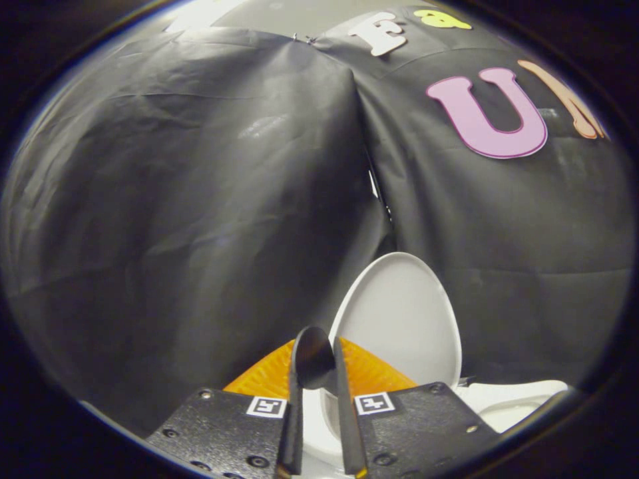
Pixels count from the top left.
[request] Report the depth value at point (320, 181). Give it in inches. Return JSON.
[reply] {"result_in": 13.1}
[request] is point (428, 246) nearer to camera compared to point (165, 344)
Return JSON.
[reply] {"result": false}
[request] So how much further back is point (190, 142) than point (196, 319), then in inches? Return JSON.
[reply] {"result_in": 1.5}
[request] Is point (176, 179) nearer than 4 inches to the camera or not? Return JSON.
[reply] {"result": false}
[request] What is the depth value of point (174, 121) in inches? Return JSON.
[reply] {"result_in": 8.8}
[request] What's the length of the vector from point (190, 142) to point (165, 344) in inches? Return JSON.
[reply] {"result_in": 12.4}
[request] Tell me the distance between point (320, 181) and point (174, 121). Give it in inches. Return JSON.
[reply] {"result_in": 10.9}
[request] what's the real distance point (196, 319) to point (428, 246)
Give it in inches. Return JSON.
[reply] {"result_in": 17.0}
